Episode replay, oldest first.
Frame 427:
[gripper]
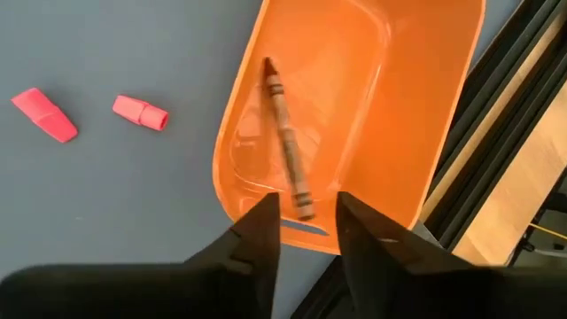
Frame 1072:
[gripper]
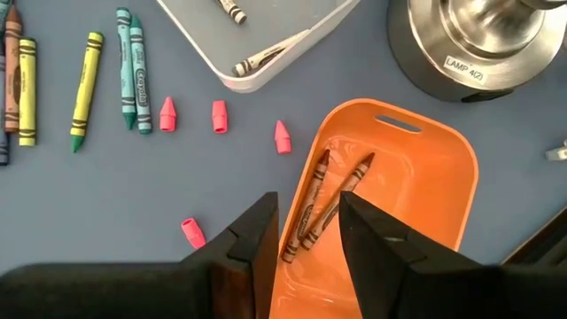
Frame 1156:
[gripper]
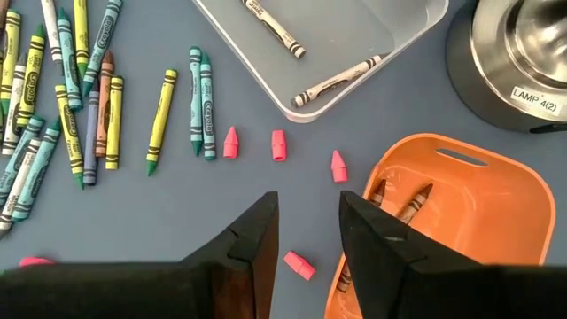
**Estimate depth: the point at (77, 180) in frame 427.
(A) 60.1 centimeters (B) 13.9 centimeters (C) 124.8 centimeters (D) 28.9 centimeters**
B

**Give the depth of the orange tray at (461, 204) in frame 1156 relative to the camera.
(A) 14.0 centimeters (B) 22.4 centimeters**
B

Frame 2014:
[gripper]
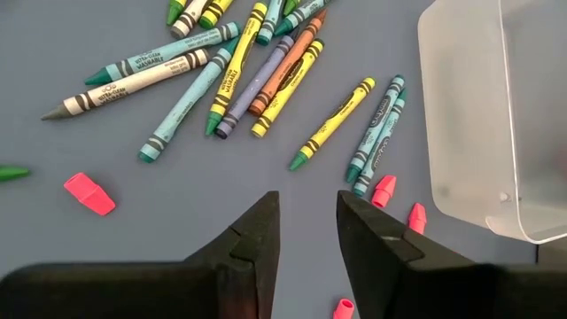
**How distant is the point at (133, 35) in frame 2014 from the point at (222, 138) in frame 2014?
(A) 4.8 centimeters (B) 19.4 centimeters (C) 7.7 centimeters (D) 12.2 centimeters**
C

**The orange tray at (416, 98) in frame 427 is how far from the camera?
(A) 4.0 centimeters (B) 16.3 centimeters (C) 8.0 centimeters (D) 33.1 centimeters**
B

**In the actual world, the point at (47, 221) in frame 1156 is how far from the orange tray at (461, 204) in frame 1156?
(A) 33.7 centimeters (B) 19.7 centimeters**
A

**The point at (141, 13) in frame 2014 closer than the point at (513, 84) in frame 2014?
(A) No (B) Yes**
B

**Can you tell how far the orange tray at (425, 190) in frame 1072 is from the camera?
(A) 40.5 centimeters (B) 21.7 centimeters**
B

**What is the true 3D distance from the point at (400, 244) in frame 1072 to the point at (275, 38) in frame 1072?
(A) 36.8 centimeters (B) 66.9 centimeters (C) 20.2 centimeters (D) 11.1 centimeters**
C

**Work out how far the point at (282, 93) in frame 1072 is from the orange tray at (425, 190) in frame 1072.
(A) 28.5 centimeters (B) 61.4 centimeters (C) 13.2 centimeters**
C

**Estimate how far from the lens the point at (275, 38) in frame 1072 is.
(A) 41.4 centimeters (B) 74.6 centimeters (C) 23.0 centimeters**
C

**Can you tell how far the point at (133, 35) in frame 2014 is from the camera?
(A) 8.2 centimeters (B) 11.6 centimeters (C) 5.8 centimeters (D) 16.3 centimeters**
D

